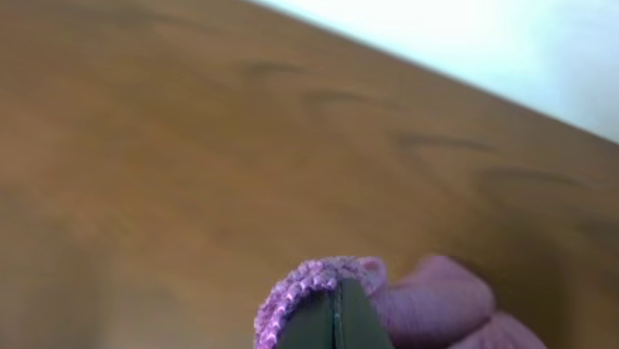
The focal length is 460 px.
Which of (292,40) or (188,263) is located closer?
(188,263)

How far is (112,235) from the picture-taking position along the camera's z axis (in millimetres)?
465

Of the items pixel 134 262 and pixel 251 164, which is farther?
pixel 251 164

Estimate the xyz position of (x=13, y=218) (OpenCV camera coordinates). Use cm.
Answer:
(-30.4, 4.4, 48.3)

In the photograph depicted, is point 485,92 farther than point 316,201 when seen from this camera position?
Yes

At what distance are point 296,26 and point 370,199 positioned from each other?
0.257 metres

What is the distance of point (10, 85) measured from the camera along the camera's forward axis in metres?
0.569

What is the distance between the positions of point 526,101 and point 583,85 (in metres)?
0.064

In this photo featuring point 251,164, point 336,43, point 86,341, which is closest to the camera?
point 86,341

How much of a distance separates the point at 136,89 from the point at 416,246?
1.214 ft

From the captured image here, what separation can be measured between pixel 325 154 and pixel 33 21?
17.82 inches

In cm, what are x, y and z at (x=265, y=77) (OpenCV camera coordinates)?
(-5.1, -11.6, 54.2)

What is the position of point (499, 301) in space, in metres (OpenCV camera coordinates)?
(0.168, 0.112, 0.403)

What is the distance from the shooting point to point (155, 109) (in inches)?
20.97

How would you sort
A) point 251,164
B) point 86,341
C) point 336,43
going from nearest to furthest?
point 86,341 → point 251,164 → point 336,43

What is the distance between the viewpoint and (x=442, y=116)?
0.497 metres

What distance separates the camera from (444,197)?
452mm

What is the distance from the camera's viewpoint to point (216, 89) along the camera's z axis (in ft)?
1.768

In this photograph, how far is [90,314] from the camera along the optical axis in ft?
1.411

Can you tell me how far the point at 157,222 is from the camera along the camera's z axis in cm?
46.7

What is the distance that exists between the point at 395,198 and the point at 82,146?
0.349m

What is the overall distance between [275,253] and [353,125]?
163 millimetres

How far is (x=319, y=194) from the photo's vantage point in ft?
1.528
